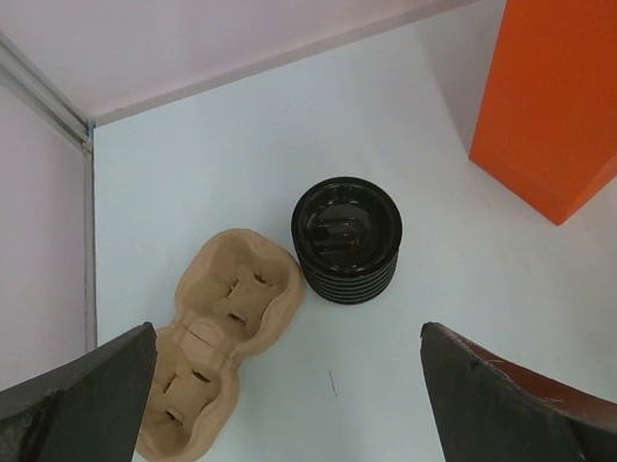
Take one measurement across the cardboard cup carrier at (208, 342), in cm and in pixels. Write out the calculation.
Real span: about 21.1 cm
Endpoints: (138, 452), (273, 241)
Span in pixels = sqrt((273 - 138)^2 + (452 - 241)^2) = 250 px
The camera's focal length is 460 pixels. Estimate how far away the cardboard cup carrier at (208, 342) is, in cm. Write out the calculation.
Depth = focal length * real span / span in pixels = 460 * 21.1 / 250 = 38.8 cm
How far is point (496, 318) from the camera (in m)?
0.407
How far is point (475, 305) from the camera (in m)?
0.414
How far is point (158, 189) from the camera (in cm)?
54.0
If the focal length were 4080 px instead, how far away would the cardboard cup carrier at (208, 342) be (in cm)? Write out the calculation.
Depth = focal length * real span / span in pixels = 4080 * 21.1 / 250 = 344.4 cm
